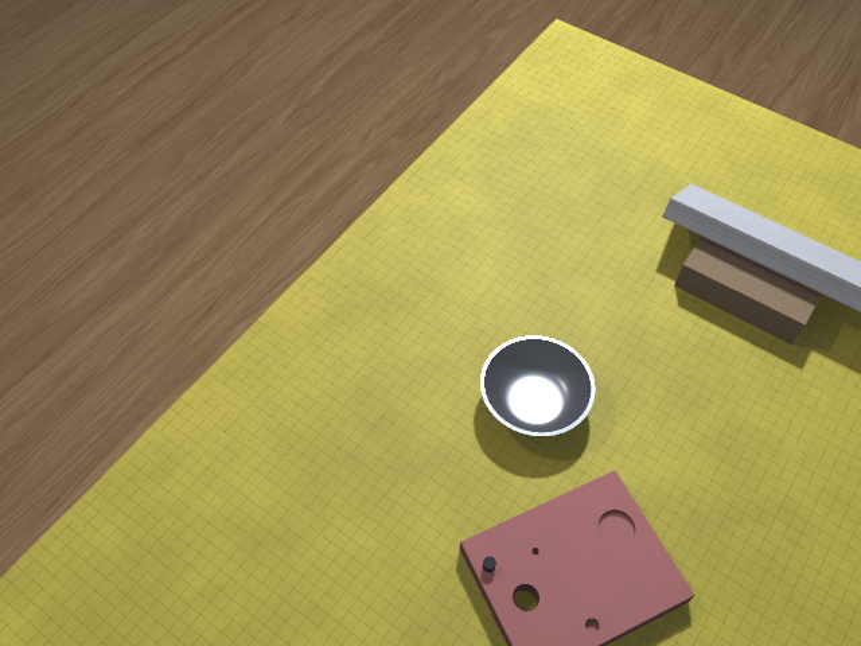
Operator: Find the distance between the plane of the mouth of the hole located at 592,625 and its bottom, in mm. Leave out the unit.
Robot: 4
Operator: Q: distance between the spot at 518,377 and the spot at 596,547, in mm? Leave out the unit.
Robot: 146
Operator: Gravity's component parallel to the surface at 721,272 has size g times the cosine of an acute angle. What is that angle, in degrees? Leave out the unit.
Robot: 90
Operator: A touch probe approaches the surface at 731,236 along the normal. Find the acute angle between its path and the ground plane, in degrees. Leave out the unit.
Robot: 33
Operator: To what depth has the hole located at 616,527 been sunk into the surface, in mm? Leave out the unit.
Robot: 3
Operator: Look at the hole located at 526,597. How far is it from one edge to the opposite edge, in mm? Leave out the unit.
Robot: 18
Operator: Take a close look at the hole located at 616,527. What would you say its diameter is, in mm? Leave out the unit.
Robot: 26
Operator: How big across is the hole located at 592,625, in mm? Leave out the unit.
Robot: 9
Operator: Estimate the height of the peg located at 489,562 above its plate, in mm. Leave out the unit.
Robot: 8
